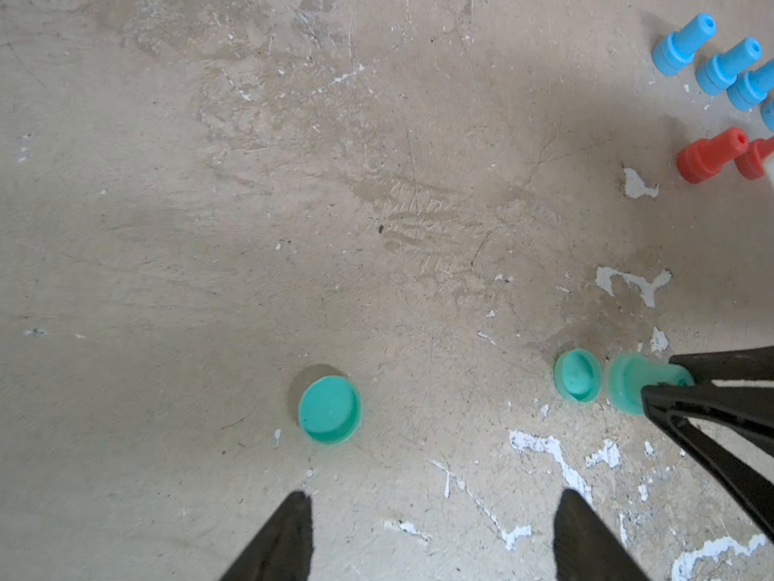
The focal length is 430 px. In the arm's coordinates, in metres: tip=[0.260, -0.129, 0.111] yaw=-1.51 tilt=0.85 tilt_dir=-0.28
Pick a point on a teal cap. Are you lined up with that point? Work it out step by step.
Teal cap: pixel (330, 403)
Going straight down, the gripper lands at: (354, 471)
Gap right in the picture ≈ -0.012 m
Gap up in the picture ≈ 0.026 m
Picture right, in the arm's axes = (cos(yaw), sin(yaw)) = (cos(-1.51), sin(-1.51)) = (0.061, -0.998)
Picture up, in the arm's axes = (-sin(yaw), cos(yaw)) = (0.998, 0.061)
Move = gap right · picture right + gap up · picture up = -0.012 · (0.061, -0.998) + 0.026 · (0.998, 0.061) = (0.025, 0.014) m
Target = tip + move = (0.260, -0.129) + (0.025, 0.014) = (0.285, -0.115) m
Distance to move = √(0.025² + 0.014²) = 0.029 m
Lined up (within 0.02 m)? 0.029 ≥ 0.02, so no
